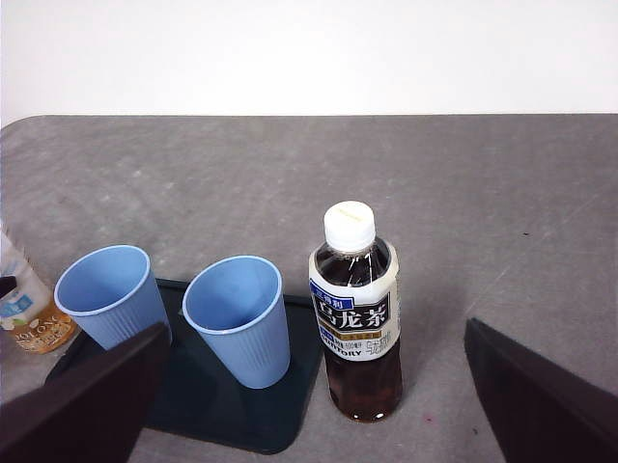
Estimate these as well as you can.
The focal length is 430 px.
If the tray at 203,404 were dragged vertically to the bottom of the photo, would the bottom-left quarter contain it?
yes
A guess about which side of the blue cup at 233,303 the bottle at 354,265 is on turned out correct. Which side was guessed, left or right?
right
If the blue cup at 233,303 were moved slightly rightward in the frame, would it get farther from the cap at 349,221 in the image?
no
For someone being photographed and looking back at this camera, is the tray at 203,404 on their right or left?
right
